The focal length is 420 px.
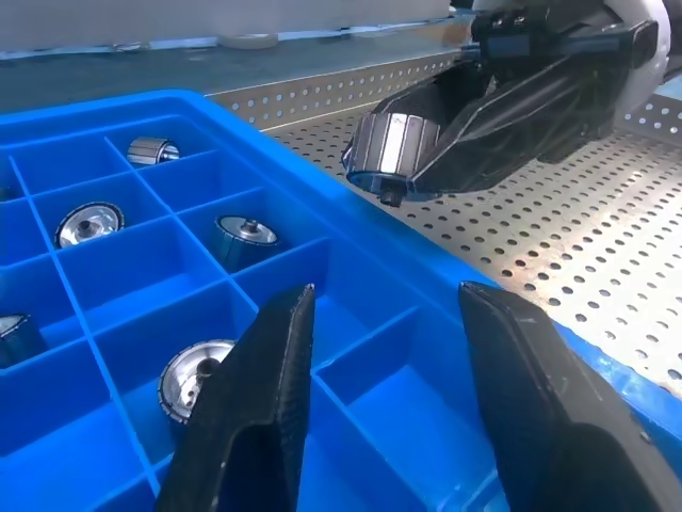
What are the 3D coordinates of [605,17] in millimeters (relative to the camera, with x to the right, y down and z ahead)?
(93, -85, 145)

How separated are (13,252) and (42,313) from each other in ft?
0.172

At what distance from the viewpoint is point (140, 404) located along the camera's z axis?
6.25 inches

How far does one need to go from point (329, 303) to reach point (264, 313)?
120 millimetres

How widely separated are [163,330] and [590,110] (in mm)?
179

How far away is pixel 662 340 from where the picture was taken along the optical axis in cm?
20.8

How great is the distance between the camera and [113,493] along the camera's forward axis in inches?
4.14

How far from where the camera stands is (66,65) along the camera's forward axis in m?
0.511

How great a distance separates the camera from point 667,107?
0.422m

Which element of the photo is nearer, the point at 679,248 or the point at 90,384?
the point at 90,384

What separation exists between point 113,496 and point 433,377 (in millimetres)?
116

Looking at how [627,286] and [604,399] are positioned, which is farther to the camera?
[627,286]

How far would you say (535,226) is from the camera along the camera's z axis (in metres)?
0.292

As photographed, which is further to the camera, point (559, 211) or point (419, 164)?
point (559, 211)

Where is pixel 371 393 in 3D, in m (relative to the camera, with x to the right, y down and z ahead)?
(0.012, 0.055, 0.168)

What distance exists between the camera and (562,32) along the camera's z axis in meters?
0.144

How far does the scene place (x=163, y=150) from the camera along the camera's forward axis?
266 millimetres

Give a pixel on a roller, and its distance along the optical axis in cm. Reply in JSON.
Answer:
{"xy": [193, 379], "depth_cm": 14.9}
